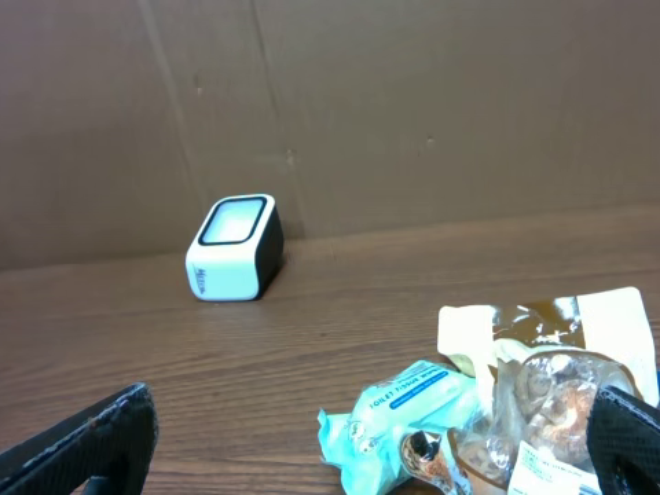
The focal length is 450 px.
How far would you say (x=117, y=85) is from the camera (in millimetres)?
627

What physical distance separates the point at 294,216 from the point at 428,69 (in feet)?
0.894

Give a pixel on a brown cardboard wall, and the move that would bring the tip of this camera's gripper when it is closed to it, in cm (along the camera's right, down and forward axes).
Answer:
[484,110], offset (18.7, -20.8, 45.3)

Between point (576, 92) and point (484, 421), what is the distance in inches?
17.19

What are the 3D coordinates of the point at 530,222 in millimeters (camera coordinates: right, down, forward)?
(265, -34, 568)

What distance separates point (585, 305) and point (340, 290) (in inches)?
10.21

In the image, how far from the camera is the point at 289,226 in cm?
66.8

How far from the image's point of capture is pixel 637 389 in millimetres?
251

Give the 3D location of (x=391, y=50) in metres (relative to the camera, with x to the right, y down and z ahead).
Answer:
(0.075, -0.242, 0.540)

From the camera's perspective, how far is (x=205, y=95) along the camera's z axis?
0.609 meters

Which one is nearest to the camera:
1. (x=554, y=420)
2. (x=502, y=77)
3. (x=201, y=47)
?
(x=554, y=420)

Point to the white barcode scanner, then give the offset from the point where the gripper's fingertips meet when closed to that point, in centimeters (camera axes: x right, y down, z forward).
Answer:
(234, 248), offset (-11.5, -3.4, 42.2)

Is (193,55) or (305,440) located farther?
(193,55)

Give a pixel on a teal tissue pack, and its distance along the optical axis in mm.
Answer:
(409, 404), 281 mm

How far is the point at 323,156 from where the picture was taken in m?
0.614

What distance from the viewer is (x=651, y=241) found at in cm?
46.7

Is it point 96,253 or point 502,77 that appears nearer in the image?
point 502,77

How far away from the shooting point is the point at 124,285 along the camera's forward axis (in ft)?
2.089

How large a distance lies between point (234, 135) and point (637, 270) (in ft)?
1.695

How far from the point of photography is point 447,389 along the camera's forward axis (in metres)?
0.290
